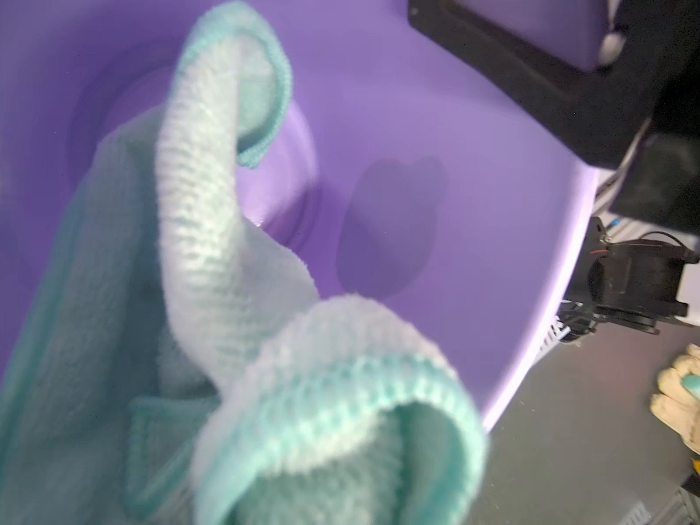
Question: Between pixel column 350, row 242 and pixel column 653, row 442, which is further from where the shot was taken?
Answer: Pixel column 653, row 442.

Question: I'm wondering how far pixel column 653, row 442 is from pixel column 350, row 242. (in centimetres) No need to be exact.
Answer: 69 cm.

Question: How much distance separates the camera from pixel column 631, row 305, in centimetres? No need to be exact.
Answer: 32 cm.

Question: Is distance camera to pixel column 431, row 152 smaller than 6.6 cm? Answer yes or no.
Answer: No.

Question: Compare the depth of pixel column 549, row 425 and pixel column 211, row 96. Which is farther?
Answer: Pixel column 549, row 425.

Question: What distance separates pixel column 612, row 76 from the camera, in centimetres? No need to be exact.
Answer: 8 cm.

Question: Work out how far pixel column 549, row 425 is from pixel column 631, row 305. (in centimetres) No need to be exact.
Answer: 24 cm.

